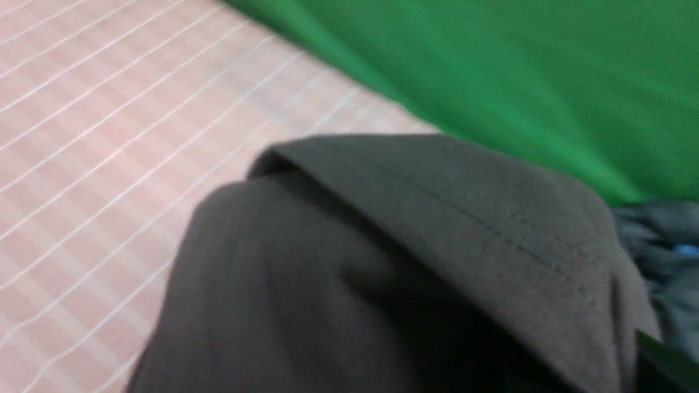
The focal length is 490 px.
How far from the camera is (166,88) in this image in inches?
23.70

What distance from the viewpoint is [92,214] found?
505 millimetres

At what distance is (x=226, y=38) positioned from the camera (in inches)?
25.75

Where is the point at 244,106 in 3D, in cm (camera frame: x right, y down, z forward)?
(-13.8, -11.9, 59.4)

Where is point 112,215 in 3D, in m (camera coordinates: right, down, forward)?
(-0.251, 0.010, 0.506)

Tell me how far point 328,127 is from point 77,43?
34.4cm

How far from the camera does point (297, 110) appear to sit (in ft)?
1.96

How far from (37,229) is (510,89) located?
19.90 inches

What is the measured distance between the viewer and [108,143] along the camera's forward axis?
0.55 m

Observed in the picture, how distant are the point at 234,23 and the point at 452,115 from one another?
0.32 m

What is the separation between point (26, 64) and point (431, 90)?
0.49 meters

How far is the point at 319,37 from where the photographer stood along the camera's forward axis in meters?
0.62

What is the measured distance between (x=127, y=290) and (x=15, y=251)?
120mm

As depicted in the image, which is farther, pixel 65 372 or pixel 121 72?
pixel 121 72

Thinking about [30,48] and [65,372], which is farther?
[30,48]

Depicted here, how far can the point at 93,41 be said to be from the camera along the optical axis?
2.087 feet

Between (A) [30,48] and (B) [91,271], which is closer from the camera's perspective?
(B) [91,271]

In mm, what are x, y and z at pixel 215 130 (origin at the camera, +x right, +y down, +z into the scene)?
(-165, -86, 572)

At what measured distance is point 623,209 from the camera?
46.6 centimetres

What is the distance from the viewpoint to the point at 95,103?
1.908 ft
